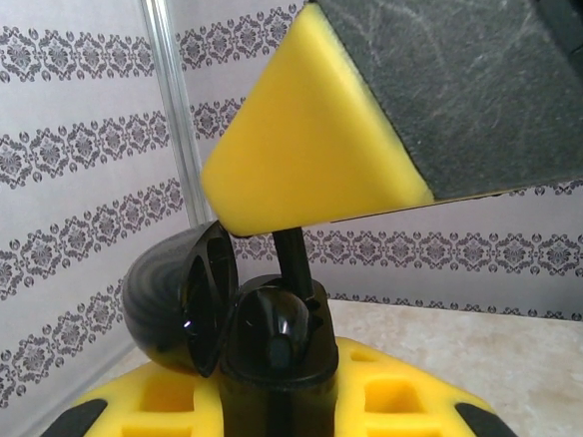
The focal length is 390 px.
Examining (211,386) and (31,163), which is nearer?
(211,386)

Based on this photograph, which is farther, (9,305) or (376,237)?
(376,237)

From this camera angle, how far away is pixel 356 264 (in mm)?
756

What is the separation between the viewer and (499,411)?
1.452 feet

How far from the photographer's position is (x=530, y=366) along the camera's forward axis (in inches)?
19.72

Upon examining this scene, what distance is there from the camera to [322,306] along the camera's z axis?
0.09 metres

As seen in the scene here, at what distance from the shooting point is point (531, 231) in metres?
0.62

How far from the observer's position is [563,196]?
1.922 feet

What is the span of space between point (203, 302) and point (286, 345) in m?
0.02

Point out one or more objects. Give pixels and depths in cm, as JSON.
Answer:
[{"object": "lid", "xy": [174, 308], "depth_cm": 5.8}, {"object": "black charging case", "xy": [274, 348], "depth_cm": 6.1}, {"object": "black earbud", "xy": [291, 258], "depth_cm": 8.7}]

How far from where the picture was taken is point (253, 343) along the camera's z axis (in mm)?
64

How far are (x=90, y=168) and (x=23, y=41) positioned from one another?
7.64 inches

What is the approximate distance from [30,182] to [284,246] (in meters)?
0.57

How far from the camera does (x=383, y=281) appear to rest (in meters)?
0.74

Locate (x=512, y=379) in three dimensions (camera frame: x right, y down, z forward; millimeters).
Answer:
(268, 196, 483)

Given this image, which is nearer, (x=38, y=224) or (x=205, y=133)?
(x=38, y=224)

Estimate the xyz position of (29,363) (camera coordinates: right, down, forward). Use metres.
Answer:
(-0.361, 0.200, 0.523)
